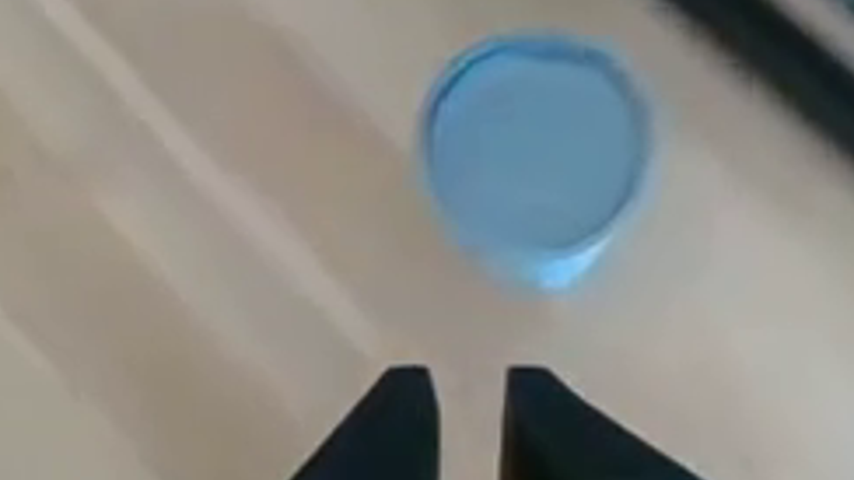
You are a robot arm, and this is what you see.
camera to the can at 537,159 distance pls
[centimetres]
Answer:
about 31.5 centimetres
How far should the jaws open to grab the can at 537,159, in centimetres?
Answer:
about 6.5 centimetres
